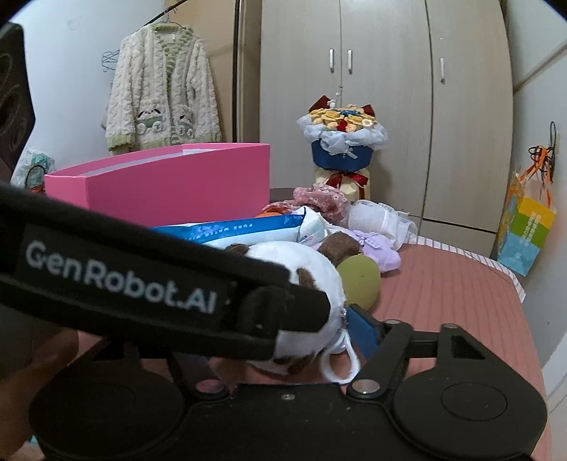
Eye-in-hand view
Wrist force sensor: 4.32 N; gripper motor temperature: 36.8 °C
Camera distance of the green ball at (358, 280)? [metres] About 0.189 meters
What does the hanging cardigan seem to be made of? Knitted yarn
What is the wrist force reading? The wrist force sensor reads 4.32 N.
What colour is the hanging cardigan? Mostly cream or off-white
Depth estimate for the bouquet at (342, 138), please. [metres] About 0.679 meters
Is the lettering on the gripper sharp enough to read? Yes, it's readable
